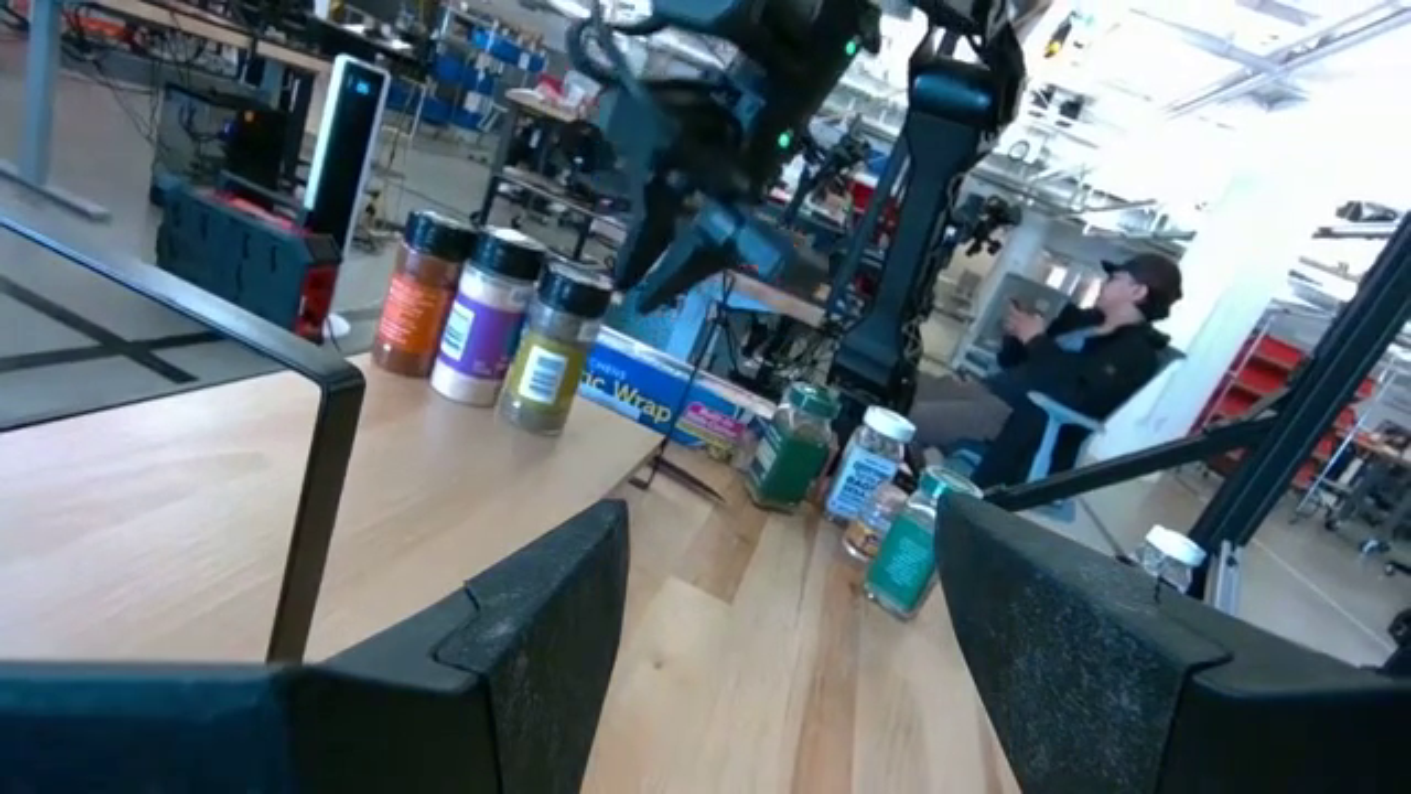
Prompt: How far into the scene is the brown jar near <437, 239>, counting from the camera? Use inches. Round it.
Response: 17 inches

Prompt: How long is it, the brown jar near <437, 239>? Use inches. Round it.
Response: 4 inches

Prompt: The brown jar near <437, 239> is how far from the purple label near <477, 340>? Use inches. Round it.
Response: 3 inches

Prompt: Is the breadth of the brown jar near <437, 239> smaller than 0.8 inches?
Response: No

